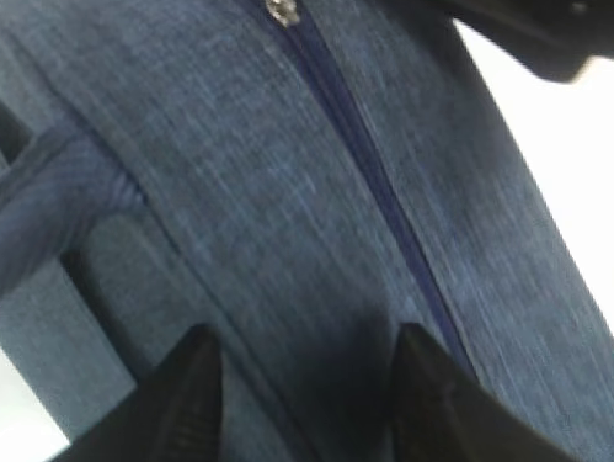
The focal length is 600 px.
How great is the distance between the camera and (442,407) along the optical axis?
0.290 ft

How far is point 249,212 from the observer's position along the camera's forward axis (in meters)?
0.110

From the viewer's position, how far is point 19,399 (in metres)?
0.261

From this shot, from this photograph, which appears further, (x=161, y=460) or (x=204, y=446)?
(x=204, y=446)

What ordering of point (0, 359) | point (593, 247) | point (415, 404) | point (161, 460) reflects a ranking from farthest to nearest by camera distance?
point (593, 247) > point (0, 359) > point (415, 404) > point (161, 460)

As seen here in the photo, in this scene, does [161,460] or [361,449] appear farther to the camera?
[361,449]

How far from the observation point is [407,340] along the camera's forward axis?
0.110 metres

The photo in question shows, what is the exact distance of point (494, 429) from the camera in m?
0.082

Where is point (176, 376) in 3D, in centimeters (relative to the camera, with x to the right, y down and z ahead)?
(-2.1, 2.3, 9.7)

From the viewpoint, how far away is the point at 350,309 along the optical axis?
0.118 m

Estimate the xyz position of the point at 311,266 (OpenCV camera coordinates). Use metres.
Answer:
(0.001, 0.007, 0.115)

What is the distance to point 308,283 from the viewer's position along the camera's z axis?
4.49 inches

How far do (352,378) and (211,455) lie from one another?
29mm

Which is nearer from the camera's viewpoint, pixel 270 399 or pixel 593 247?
pixel 270 399

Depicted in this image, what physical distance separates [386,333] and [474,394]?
0.032 metres

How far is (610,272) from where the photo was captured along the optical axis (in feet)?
1.507

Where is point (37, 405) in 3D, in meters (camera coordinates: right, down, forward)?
(-0.116, 0.075, 0.263)

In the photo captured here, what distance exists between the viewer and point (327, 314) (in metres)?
0.116

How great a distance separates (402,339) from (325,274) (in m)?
0.019

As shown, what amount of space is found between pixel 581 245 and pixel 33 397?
0.371m

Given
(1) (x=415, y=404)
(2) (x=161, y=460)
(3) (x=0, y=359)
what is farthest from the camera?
(3) (x=0, y=359)

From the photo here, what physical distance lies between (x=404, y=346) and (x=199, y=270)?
39 millimetres

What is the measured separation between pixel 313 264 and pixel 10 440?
0.680ft
